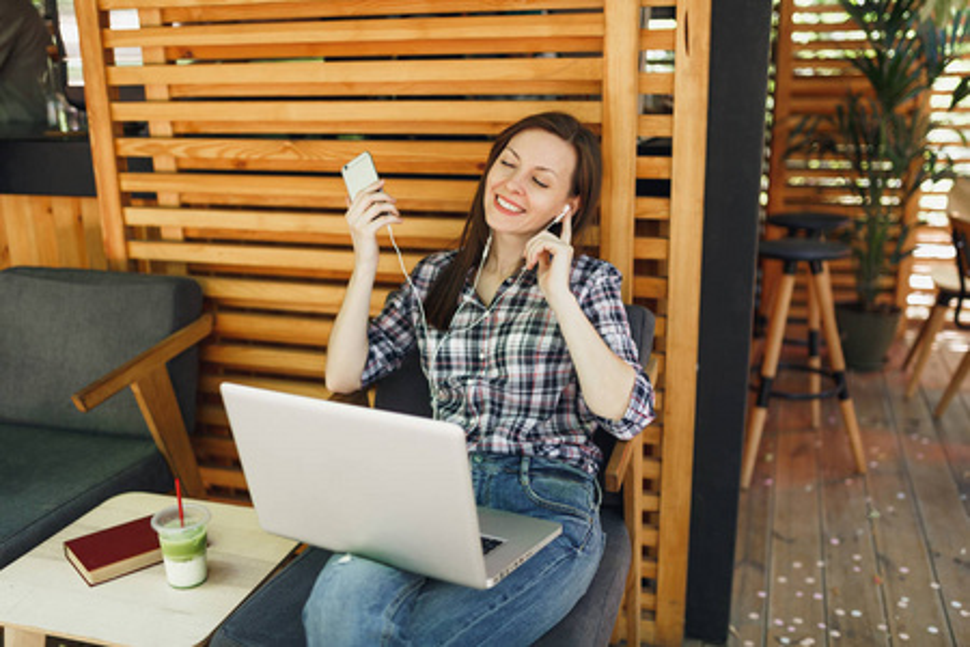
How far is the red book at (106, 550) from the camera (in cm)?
170.2
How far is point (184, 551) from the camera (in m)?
1.617
